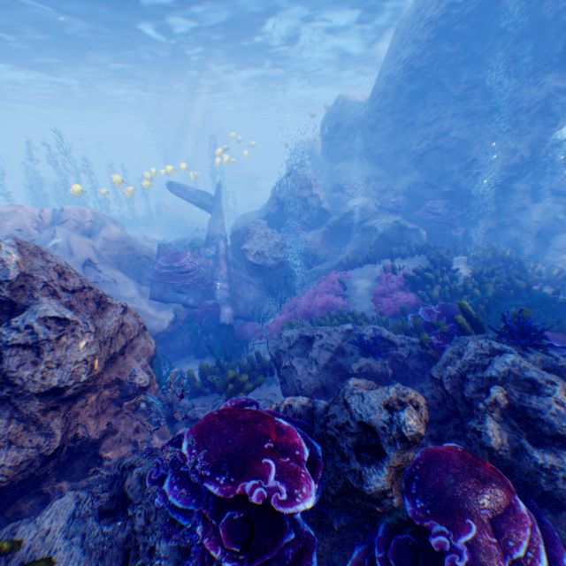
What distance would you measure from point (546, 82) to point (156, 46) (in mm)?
22464

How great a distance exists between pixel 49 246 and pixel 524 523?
35.6 ft

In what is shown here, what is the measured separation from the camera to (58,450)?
9.70 ft

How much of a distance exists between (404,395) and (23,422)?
3.63m

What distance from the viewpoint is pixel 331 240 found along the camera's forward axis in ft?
48.9

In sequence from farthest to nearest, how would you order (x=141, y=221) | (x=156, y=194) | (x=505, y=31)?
(x=156, y=194)
(x=141, y=221)
(x=505, y=31)

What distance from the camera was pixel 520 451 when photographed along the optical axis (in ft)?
8.51

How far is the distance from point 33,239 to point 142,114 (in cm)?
4155

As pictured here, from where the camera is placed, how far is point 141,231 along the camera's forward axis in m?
25.0

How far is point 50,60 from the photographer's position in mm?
21109

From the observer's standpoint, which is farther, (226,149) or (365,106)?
(226,149)

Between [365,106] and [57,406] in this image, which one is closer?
[57,406]

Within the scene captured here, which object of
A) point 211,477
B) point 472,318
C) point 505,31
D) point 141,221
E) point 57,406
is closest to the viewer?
point 211,477

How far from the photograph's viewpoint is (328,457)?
8.01ft

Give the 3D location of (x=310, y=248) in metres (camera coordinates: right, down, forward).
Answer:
(1.36, -1.70, 13.79)

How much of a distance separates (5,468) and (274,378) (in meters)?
4.74

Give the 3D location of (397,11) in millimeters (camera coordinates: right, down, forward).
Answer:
(6703, -15864, 16562)

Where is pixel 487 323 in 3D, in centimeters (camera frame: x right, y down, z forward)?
(439, 86, 607)

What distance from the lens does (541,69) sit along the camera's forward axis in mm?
10414

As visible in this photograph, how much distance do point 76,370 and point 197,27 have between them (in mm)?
21880

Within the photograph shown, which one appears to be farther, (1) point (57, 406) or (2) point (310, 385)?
(2) point (310, 385)

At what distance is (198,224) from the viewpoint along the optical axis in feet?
86.9

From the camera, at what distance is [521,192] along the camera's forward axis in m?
12.2
